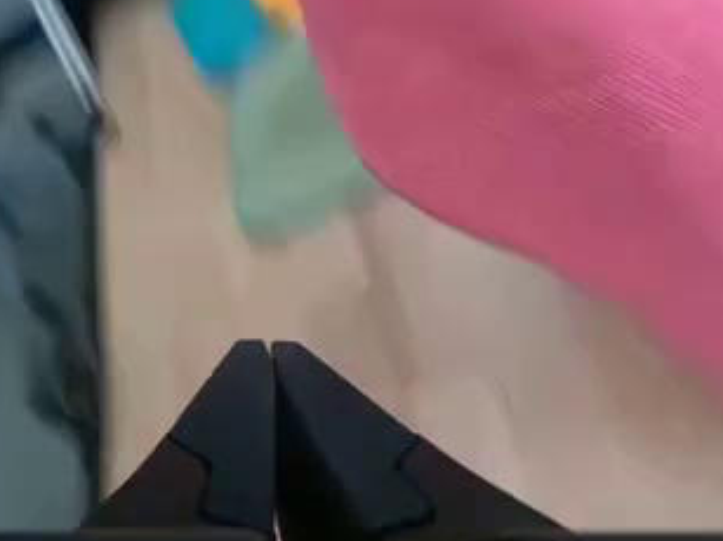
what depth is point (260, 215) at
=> 0.51 meters
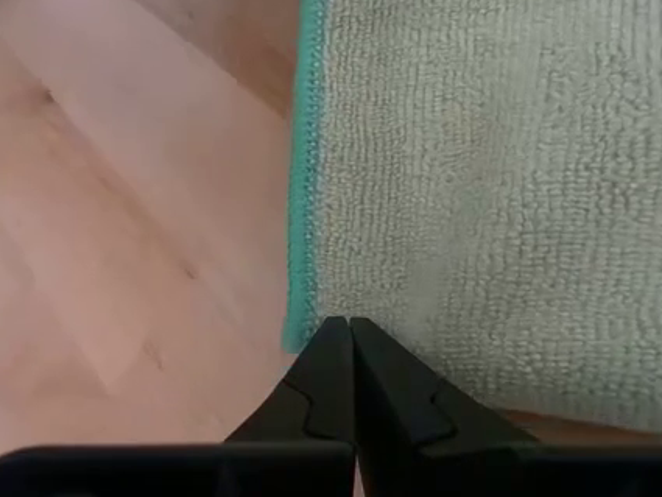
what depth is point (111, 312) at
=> 0.15 meters
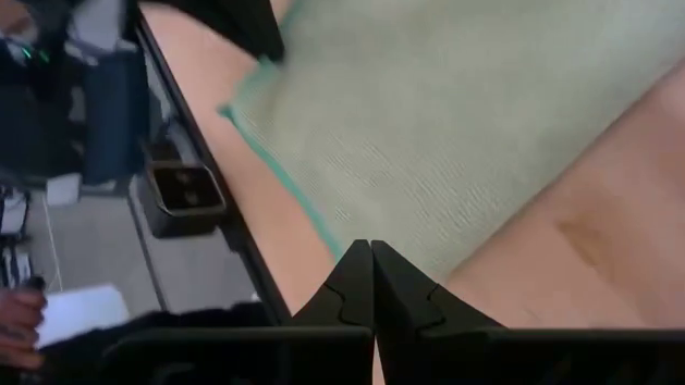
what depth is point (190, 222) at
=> 0.23 meters
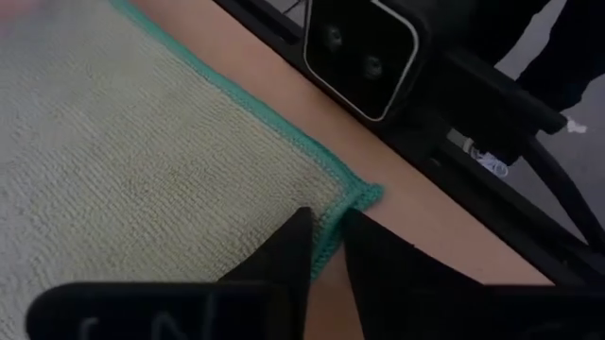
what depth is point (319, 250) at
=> 0.10 meters
